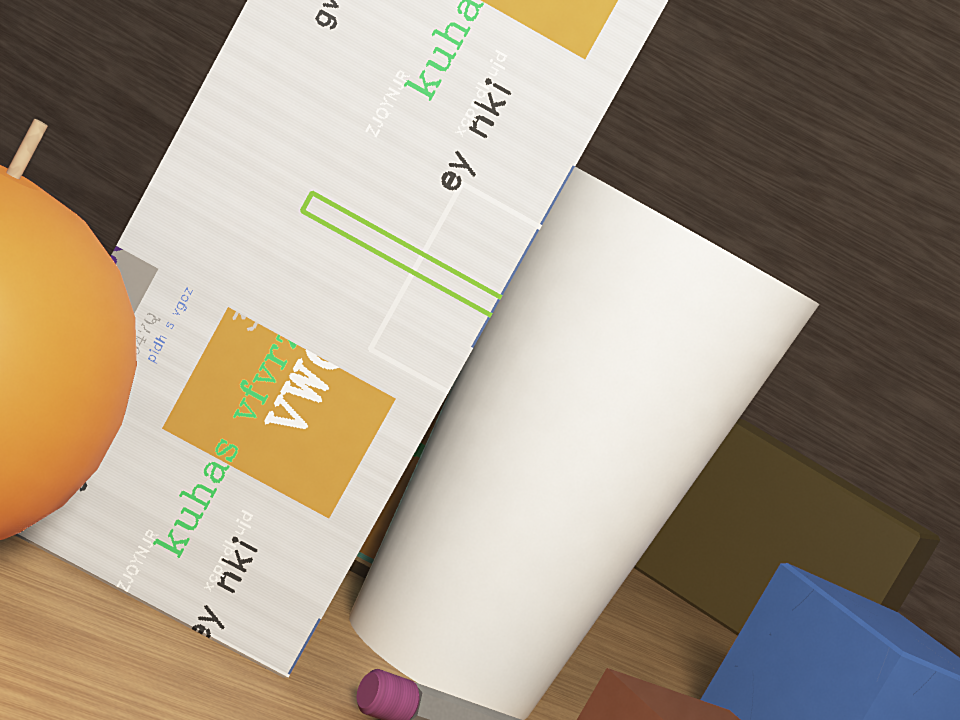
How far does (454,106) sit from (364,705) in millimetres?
118

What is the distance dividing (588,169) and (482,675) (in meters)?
2.617

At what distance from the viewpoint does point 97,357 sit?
31.2cm

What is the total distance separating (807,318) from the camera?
1.378 feet

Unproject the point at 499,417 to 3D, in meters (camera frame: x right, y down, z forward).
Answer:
(0.004, 0.012, 0.410)

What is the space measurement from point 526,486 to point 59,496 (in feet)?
0.389

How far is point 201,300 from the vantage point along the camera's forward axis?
0.362 meters

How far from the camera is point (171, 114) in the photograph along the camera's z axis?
10.358 feet

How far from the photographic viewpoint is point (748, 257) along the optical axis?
2946 mm

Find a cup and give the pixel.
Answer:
[568, 444]

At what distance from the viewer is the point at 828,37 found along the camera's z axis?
292.1 centimetres

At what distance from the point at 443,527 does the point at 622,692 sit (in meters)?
0.076

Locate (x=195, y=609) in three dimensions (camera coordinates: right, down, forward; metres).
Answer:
(-0.055, 0.048, 0.370)

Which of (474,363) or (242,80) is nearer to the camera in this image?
(242,80)

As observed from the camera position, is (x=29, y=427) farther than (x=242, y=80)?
No

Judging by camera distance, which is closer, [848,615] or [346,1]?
[346,1]

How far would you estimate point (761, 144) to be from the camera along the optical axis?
294.2cm

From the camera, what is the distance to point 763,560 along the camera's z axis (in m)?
0.674
